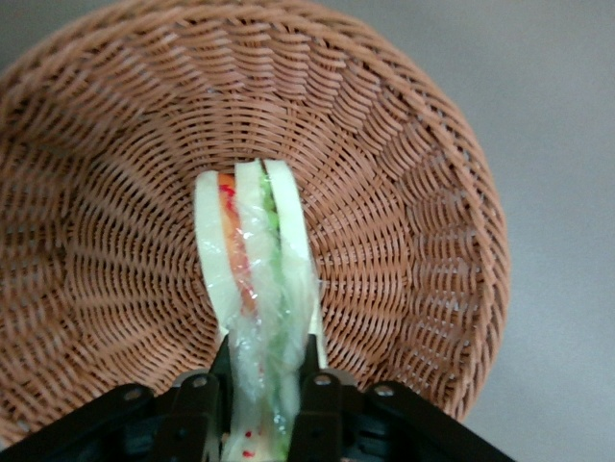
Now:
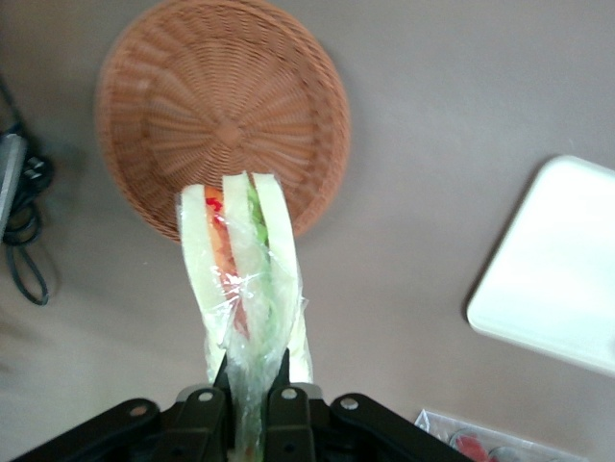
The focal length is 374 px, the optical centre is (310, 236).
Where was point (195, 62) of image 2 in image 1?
[227, 128]
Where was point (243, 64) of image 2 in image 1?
[316, 167]
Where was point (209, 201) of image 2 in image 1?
moved
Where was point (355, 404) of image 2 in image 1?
on the gripper
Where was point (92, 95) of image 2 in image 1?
out of view
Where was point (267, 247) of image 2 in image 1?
moved
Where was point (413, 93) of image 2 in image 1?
[574, 312]
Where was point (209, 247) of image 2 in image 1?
moved
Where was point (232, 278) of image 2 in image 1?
moved
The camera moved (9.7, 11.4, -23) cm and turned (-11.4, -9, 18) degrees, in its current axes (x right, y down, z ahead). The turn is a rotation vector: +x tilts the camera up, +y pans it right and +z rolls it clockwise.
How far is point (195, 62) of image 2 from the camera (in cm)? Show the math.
In image 1: (227, 128)
Lens distortion: small
Corrected for the turn = (227, 128) rotated by (11.4, 9, -18) degrees = (240, 71)
Disparity in x = 240 − 195 = 45 px
Pixels from centre = 240 − 310 = -70 px
Depth = (focal length × move right − pixels from centre × move ahead) / disparity = (374 × 9.7 − (-70) × (-23)) / 45 = (3627.8 − 1610) / 45 = 2017.8 / 45 = 44.8 cm
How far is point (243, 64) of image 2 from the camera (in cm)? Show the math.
In image 1: (316, 167)
Lens distortion: small
Corrected for the turn = (316, 167) rotated by (11.4, 9, -18) degrees = (341, 78)
Disparity in x = 341 − 243 = 98 px
Pixels from centre = 341 − 310 = 31 px
Depth = (focal length × move right − pixels from centre × move ahead) / disparity = (374 × 9.7 − 31 × (-23)) / 98 = (3627.8 − (-713)) / 98 = 4340.8 / 98 = 44.3 cm
